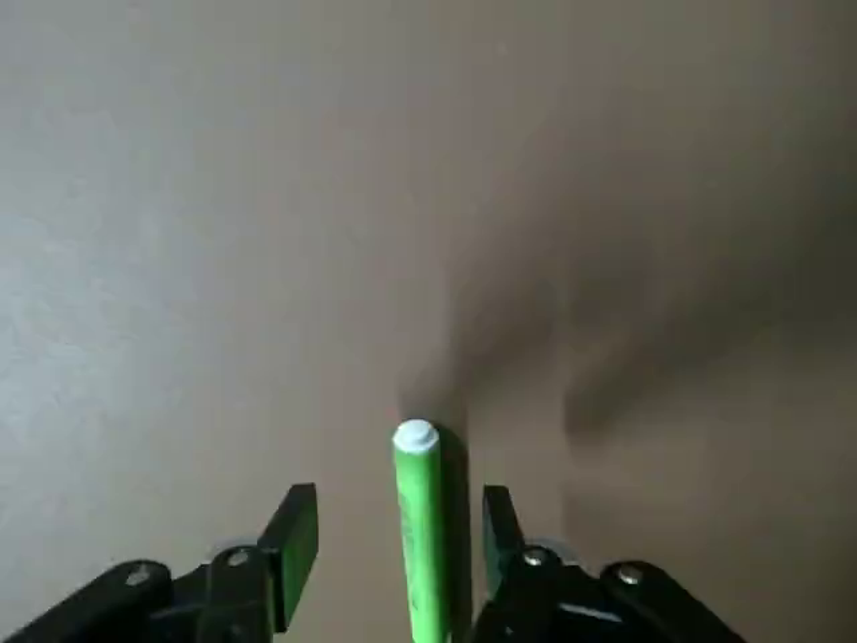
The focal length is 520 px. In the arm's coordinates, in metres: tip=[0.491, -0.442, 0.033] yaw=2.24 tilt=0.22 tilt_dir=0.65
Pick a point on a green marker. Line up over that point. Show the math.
Green marker: pixel (415, 441)
Spot straight below the gripper: (404, 474)
Gap right in the image ≈ 0.004 m
Gap up in the image ≈ 0.011 m
Image right, in the arm's axes = (cos(yaw), sin(yaw)) = (cos(2.24), sin(2.24)) = (-0.620, 0.784)
Image up, in the arm's axes = (-sin(yaw), cos(yaw)) = (-0.784, -0.620)
Move = gap right × image right + gap up × image up = 0.004 × (-0.620, 0.784) + 0.011 × (-0.784, -0.620) = (-0.011, -0.004) m
New position = tip + move = (0.491, -0.442) + (-0.011, -0.004) = (0.480, -0.446) m
Length of the move = √((-0.011)² + (-0.004)²) = 0.012 m
Lined up before moving (within 0.02 m)? 0.012 < 0.02, so yes
